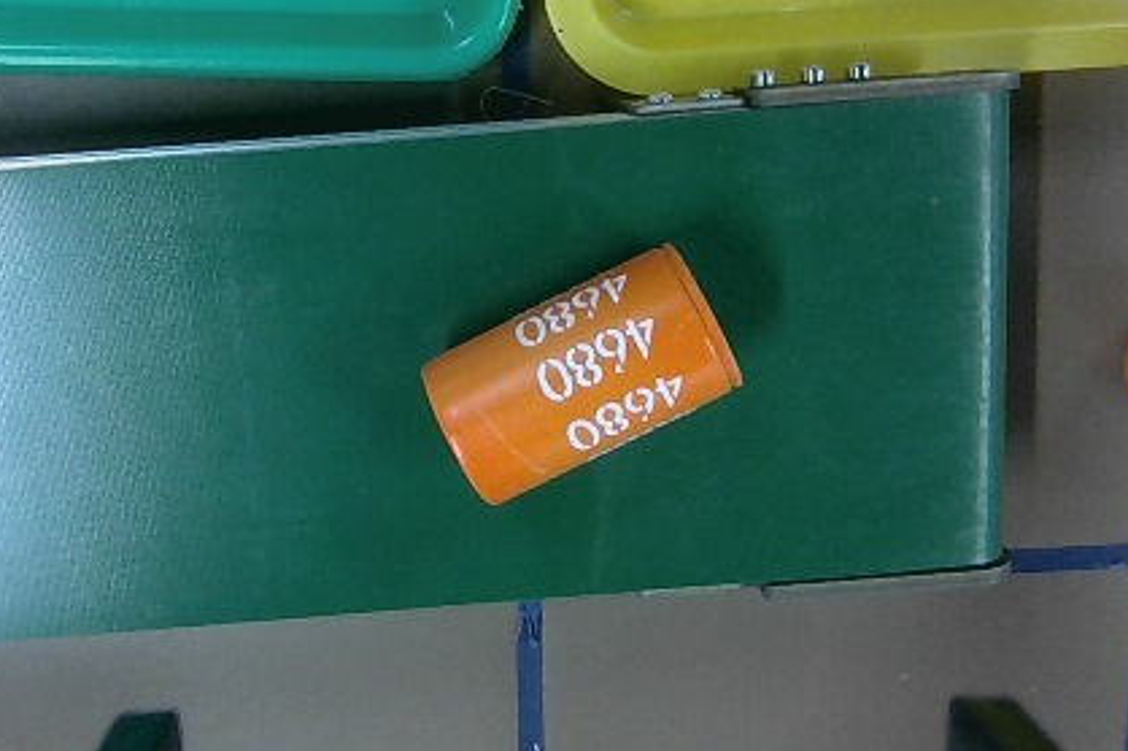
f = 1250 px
To fit around the orange cylinder at x=595, y=368, the fingers should spread 4.6 cm.
Seen from the camera, the orange cylinder at x=595, y=368 lies at a depth of 35.0 cm.
The span of the orange cylinder at x=595, y=368 along its longest direction is 8.2 cm.
